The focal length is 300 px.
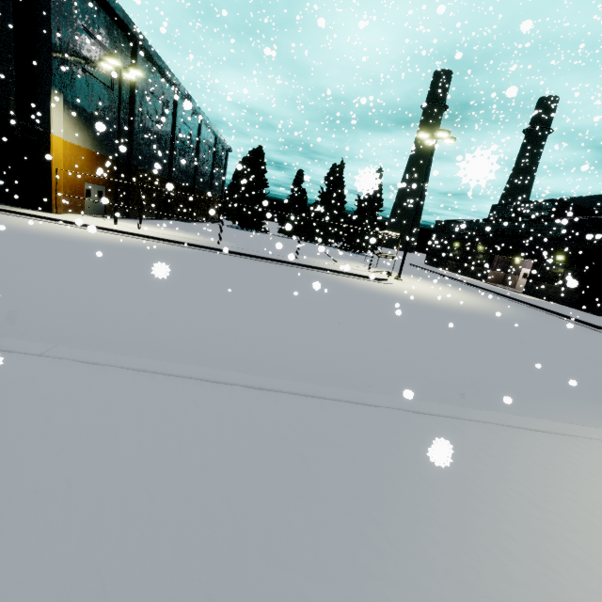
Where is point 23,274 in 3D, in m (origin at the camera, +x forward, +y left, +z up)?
(8.09, 7.44, 0.72)

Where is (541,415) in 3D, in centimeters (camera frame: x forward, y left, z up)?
(579, -463, -220)

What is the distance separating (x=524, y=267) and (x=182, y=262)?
3706cm

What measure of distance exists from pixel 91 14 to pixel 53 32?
215 inches

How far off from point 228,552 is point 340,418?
83.3 inches

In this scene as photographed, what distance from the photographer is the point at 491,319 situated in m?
14.6

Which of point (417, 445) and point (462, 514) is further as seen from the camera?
point (417, 445)

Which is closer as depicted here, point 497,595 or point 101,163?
point 497,595

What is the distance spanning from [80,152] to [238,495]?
94.3ft

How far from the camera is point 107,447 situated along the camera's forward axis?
285cm

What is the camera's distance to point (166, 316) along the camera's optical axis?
7059mm

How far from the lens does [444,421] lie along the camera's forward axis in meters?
4.40

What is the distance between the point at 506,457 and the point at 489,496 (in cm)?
93

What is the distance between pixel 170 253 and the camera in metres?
15.6

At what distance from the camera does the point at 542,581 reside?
2.40m

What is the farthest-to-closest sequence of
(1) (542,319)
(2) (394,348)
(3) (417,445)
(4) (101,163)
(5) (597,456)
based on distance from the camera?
(4) (101,163) > (1) (542,319) > (2) (394,348) > (5) (597,456) > (3) (417,445)

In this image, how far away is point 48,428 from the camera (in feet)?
9.64

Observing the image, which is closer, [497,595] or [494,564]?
[497,595]

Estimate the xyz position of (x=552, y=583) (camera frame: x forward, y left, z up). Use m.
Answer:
(2.39, -2.00, -2.25)

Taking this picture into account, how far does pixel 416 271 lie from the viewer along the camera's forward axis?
35438 mm

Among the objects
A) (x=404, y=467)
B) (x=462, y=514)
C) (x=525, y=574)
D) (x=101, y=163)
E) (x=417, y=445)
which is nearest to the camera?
(x=525, y=574)

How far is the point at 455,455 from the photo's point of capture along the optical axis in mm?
3682

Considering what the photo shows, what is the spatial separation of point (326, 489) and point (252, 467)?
0.74 metres
